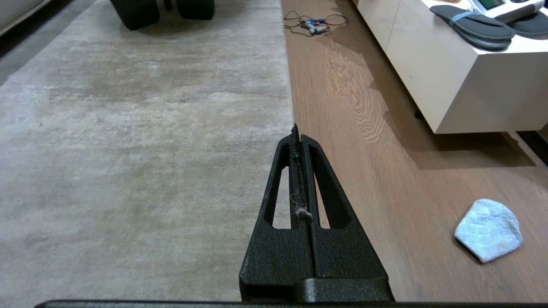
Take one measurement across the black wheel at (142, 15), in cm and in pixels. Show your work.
True span ≈ 23.5 cm
Opposite edges: (118, 15), (159, 15)
Span in the image = 159 - 118 = 41 px
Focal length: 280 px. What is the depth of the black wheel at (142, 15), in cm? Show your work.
Depth = focal length · true span / span in the image = 280 · 23.5 / 41 = 160.5 cm
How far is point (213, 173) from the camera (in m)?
0.967
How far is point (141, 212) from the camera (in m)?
0.865
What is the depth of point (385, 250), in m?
0.778
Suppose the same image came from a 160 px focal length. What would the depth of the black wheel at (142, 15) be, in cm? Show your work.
Depth = focal length · true span / span in the image = 160 · 23.5 / 41 = 91.7 cm
